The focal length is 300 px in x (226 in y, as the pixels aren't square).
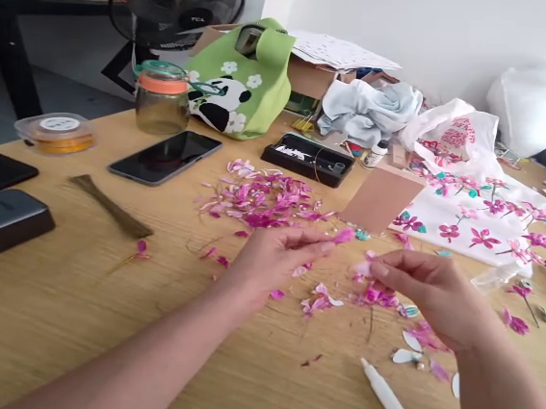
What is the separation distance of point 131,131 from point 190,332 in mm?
455

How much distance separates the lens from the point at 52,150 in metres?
0.529

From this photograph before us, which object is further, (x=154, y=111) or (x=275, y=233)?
(x=154, y=111)

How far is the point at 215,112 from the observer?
0.585 m

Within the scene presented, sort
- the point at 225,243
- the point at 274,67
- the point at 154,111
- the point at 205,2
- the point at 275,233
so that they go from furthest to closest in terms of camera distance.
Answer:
the point at 205,2, the point at 154,111, the point at 274,67, the point at 225,243, the point at 275,233

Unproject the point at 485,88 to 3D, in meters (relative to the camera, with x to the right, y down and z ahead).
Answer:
(0.784, -0.558, 0.892)

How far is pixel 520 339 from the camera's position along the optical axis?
1.283 feet

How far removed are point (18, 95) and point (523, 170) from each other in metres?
1.680

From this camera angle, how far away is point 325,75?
0.589 m

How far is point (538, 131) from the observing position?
81.1cm

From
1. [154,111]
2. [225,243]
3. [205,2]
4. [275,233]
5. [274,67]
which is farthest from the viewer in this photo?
[205,2]

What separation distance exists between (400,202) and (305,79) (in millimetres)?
428

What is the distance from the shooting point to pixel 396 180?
38.8cm

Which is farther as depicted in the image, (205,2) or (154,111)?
(205,2)

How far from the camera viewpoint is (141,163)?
27.74 inches

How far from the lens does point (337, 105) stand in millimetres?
663

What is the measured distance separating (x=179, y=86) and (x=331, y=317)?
0.493 m

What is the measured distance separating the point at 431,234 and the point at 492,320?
27.8 cm

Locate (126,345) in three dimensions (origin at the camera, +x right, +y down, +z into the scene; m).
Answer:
(-0.099, 0.130, 0.295)

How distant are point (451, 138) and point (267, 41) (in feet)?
1.815

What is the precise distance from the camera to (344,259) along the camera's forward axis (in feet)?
1.443

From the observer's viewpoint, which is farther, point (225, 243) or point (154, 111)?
point (154, 111)

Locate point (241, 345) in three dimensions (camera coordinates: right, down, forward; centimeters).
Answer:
(-2.2, 17.7, 36.4)
